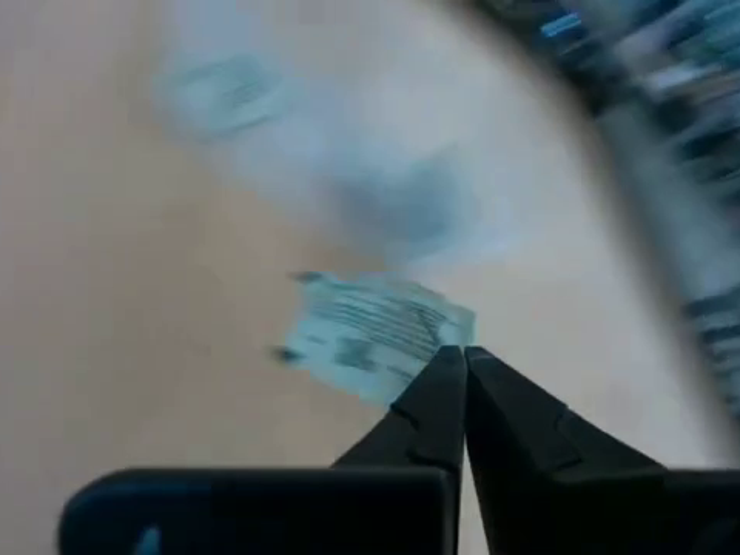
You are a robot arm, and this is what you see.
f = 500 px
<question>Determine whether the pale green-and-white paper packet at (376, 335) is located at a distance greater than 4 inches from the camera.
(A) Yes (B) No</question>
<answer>A</answer>
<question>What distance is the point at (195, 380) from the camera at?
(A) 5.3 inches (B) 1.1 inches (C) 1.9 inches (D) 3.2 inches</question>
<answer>A</answer>
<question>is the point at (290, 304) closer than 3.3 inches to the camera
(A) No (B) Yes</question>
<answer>A</answer>
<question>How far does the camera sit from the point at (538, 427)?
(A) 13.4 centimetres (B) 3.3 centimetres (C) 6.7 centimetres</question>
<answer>C</answer>
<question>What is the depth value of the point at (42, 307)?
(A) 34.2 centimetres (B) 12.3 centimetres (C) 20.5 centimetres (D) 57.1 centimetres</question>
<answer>B</answer>
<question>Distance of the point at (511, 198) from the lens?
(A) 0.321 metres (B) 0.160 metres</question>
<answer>A</answer>
